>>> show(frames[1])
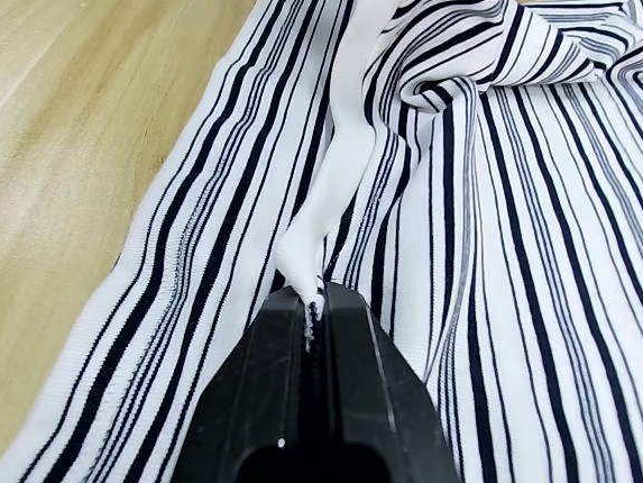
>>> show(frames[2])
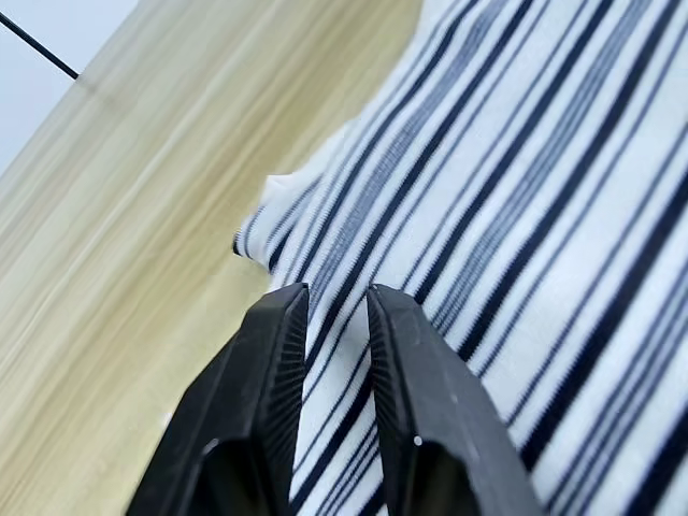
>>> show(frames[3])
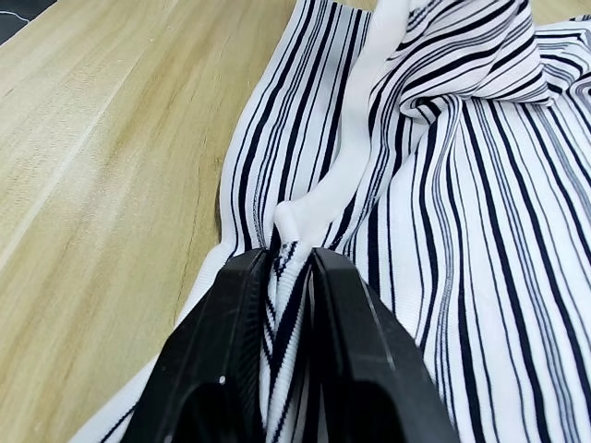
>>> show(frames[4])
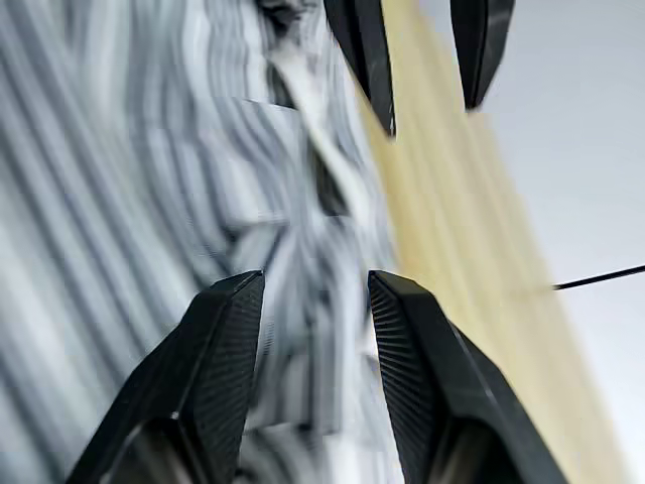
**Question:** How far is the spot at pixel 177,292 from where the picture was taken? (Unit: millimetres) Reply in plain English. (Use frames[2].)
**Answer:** Somewhere near 165mm.

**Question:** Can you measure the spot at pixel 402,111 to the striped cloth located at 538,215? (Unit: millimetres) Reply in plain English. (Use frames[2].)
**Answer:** Somewhere around 69mm.

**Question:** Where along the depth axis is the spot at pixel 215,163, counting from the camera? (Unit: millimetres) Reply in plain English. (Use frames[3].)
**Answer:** 139mm or so.

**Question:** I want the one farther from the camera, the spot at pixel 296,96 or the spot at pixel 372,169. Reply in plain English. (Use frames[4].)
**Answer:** The spot at pixel 372,169 is farther.

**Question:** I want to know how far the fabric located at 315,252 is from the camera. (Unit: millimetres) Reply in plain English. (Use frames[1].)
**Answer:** Roughly 106mm.

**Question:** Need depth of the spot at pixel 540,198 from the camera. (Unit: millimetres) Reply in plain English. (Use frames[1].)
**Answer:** The spot at pixel 540,198 sits about 137mm away.

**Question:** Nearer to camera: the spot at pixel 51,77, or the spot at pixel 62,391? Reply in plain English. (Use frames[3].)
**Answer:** The spot at pixel 62,391, I think.

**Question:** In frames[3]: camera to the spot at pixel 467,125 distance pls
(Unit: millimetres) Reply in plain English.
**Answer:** Depth: 158mm.

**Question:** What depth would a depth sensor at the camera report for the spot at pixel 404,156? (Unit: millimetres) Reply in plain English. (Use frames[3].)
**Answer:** 144mm from the camera.

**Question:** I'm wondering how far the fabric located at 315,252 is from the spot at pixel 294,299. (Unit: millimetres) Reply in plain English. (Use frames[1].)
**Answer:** Looks like 24mm.

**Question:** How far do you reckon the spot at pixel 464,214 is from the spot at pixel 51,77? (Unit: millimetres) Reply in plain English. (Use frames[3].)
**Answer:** About 239mm apart.

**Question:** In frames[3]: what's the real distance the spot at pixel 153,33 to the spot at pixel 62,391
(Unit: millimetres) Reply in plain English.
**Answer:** Looks like 226mm.

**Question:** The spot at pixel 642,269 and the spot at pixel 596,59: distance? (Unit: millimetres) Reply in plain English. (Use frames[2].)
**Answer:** 71mm or so.

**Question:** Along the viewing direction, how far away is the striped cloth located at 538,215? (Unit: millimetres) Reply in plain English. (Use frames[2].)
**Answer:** Roughly 90mm.

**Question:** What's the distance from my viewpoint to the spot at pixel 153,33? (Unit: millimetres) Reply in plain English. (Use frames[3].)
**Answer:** About 199mm from the camera.

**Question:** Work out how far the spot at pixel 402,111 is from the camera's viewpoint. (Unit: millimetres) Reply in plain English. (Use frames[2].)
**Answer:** Looks like 128mm.

